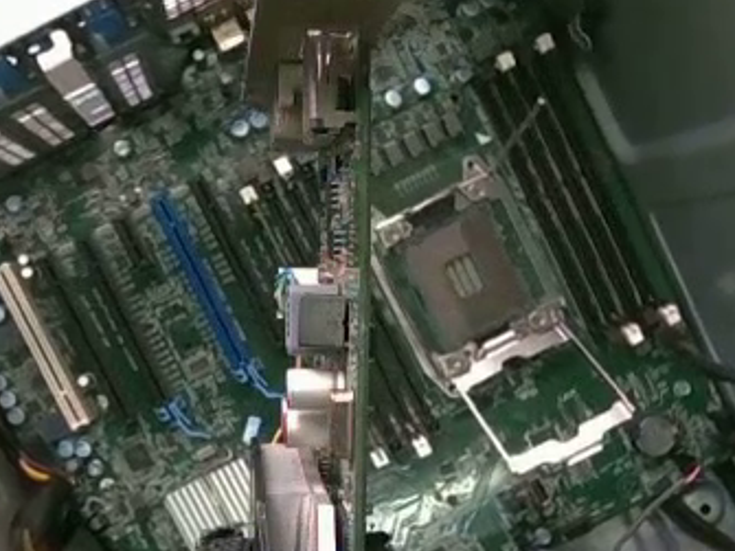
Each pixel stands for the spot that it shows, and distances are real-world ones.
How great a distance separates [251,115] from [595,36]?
0.531 feet

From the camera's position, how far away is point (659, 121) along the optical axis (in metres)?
0.399

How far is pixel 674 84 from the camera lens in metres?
0.369

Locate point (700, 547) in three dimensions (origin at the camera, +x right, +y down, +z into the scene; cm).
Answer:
(17.3, 14.3, 47.4)

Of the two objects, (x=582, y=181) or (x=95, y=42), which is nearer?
(x=95, y=42)

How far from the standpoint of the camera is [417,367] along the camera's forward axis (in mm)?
430

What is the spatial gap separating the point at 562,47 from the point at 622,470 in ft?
0.692

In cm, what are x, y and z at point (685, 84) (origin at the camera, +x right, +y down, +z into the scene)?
(12.3, -7.5, 36.1)

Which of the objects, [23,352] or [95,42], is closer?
[95,42]

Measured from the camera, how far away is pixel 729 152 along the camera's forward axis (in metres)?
0.355

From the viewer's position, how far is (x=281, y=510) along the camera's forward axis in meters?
0.135

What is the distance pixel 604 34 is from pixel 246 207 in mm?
179

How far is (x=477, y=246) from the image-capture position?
433 mm

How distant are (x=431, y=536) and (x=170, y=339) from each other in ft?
0.533

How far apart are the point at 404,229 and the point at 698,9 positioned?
158 millimetres

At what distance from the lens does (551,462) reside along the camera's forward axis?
387mm

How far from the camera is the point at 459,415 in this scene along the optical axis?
0.434 m

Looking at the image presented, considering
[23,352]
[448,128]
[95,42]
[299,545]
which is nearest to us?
[299,545]

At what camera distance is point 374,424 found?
424 mm

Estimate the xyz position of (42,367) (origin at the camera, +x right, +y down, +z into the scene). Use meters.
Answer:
(-0.152, 0.043, 0.387)

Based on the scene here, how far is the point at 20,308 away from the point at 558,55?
0.284 meters

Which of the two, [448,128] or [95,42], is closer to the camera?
[95,42]

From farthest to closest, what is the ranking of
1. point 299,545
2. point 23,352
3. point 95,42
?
point 23,352
point 95,42
point 299,545
